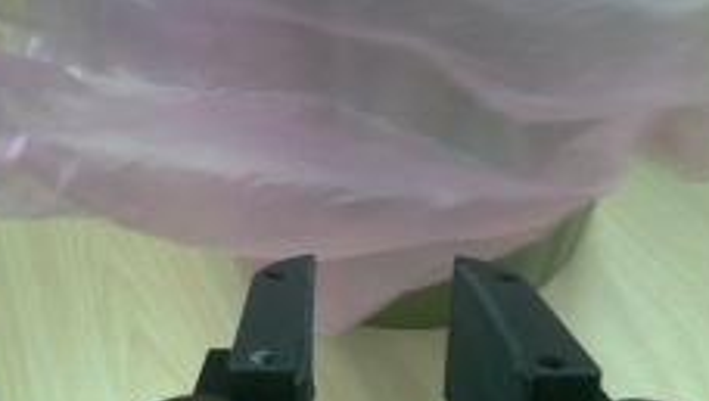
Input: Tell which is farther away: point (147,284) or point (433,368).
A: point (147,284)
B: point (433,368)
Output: A
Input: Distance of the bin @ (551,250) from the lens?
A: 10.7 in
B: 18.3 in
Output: A
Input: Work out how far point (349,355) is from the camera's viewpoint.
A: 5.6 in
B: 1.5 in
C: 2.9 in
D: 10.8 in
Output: D
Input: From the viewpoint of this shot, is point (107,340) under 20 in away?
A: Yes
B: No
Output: A
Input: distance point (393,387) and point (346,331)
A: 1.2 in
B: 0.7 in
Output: A
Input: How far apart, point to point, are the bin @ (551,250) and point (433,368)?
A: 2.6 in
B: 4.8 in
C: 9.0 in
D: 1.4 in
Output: A
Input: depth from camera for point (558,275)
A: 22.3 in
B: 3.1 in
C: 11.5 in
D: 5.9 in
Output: C
